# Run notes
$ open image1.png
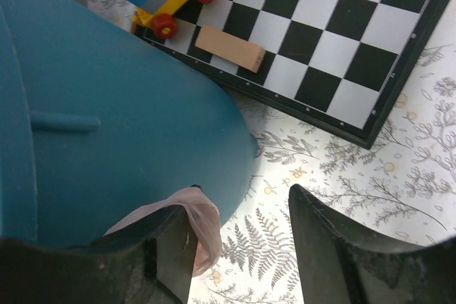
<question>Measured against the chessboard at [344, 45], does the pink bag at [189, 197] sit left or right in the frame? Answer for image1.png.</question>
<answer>left</answer>
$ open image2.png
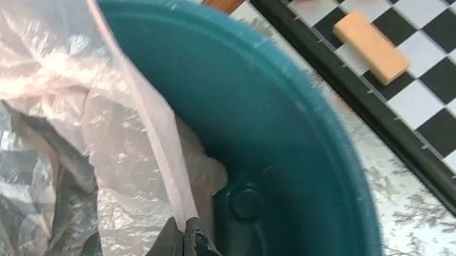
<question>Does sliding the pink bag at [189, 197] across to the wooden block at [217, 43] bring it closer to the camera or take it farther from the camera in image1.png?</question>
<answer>farther</answer>
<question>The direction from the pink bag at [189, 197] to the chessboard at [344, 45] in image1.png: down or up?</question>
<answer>up</answer>
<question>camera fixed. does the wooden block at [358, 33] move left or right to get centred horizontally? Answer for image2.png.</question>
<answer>left</answer>
